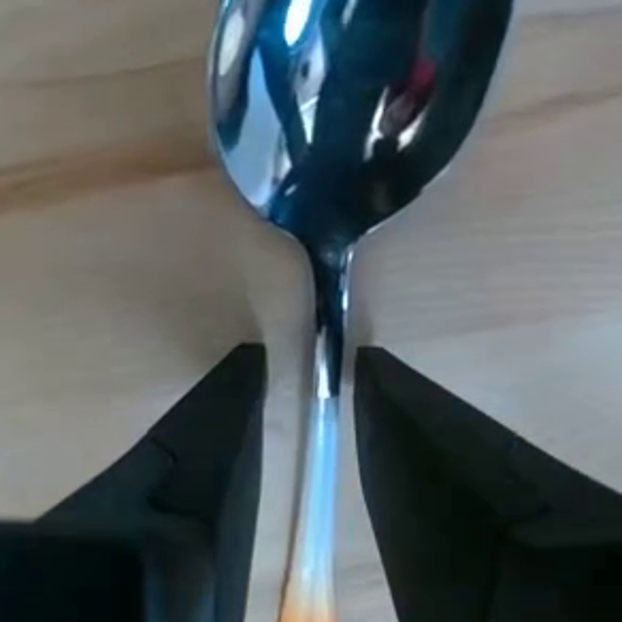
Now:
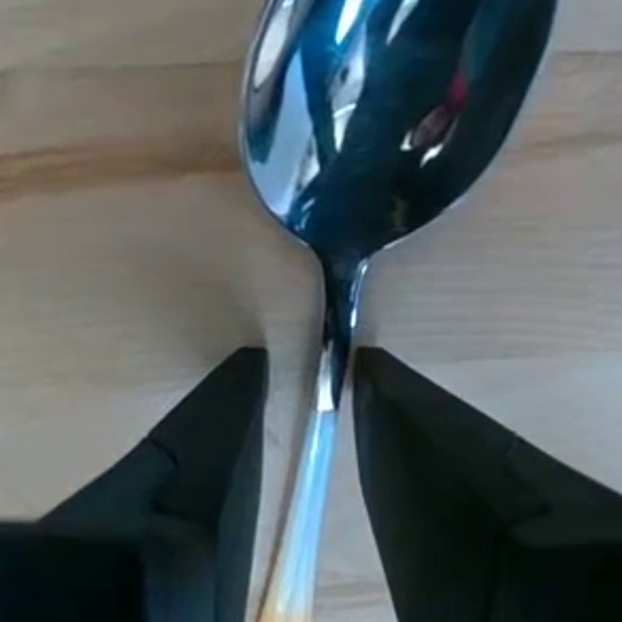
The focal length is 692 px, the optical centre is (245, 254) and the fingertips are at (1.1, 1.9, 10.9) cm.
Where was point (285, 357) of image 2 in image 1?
[282, 347]
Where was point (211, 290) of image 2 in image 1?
[201, 290]
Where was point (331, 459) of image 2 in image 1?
[335, 444]
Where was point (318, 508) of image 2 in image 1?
[326, 493]
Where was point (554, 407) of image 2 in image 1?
[556, 370]
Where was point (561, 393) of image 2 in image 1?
[561, 355]
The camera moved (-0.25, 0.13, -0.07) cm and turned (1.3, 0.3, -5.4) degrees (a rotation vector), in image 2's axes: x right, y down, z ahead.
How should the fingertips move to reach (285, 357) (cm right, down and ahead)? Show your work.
Same point in image 1: (282, 347)
Lens distortion: small, but the shift is too small to rely on once the turn is undone
Depth by eye: about 9.7 cm
Right of the camera = (x - centre x) * depth / focal length = (285 - 245) * 9.7 / 692 = 0.6 cm
Down from the camera = (y - centre y) * depth / focal length = (357 - 254) * 9.7 / 692 = 1.4 cm
From the fingertips = (right, down, depth) - fingertips = (0.6, 1.4, 9.7) - (1.1, 1.9, 10.9) = (-0.5, -0.5, -1.2) cm
Would closing now pinch that exact spot? yes
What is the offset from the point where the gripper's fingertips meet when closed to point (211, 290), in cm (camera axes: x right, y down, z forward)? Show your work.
Same point in image 1: (201, 290)
Lens distortion: small
With the camera's turn undone = (201, 290) rotated by (-1.3, -0.3, 5.4) degrees = (193, 301)
Disparity in x = 193 - 211 = -18 px
Pixels from centre = 193 - 245 = -52 px
Depth = (focal length * move right - pixels from centre * move ahead) / disparity = (692 * (-0.25) - (-52) * (-0.07)) / (-18) = (-173 - 3.64) / (-18) = -176.64 / (-18) = 9.8 cm
Right of the camera = (x - centre x) * depth / focal length = (211 - 245) * 9.8 / 692 = -0.5 cm
Down from the camera = (y - centre y) * depth / focal length = (290 - 254) * 9.8 / 692 = 0.5 cm
From the fingertips = (right, down, depth) - fingertips = (-0.5, 0.5, 9.8) - (1.1, 1.9, 10.9) = (-1.6, -1.4, -1.1) cm
Would closing now pinch that exact spot? maybe
